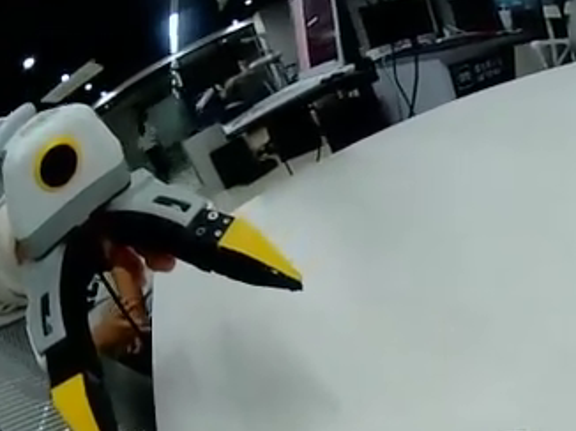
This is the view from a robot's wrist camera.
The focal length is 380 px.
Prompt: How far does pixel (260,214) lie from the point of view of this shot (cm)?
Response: 50.1 centimetres

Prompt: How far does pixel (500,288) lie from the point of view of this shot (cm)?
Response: 19.2 centimetres

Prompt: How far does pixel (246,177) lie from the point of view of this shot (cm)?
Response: 392.8 centimetres

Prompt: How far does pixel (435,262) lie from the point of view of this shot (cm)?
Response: 24.5 centimetres

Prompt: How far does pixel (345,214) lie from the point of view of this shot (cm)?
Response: 37.9 centimetres

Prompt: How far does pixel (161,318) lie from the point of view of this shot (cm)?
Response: 38.2 centimetres

